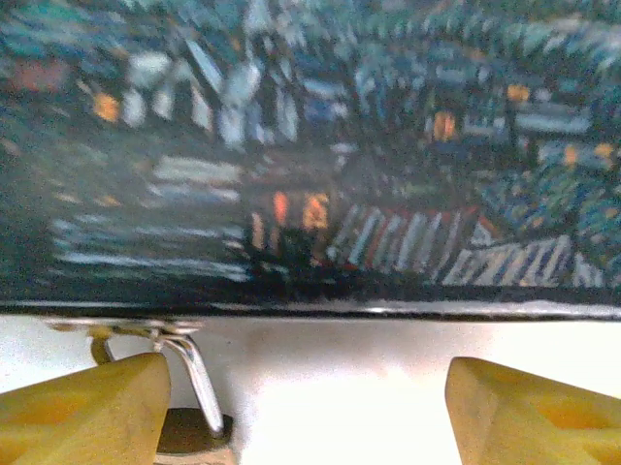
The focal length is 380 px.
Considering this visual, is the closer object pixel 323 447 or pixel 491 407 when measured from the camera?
pixel 491 407

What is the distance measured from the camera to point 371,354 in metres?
0.135

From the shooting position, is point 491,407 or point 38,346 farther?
point 38,346

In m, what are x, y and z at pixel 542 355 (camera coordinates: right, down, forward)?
(0.090, 0.045, 0.142)

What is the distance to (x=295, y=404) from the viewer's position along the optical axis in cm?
13.0

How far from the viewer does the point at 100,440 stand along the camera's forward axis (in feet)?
0.212

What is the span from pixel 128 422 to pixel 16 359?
77 millimetres

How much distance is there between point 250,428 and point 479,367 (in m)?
0.080

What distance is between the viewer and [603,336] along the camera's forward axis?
145mm

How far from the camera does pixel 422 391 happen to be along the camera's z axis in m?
0.135

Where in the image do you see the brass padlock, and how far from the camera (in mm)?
(194, 433), 116 mm

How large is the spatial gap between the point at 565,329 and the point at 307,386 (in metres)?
0.101

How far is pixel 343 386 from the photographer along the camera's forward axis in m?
0.133

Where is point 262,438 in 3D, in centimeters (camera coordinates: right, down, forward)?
(-1.4, 6.8, 12.7)

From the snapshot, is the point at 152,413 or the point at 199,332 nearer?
the point at 152,413

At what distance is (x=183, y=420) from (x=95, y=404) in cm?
6.0

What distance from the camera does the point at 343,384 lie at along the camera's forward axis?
133 mm

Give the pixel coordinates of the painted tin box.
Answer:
[310,145]

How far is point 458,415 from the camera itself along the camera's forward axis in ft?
0.287
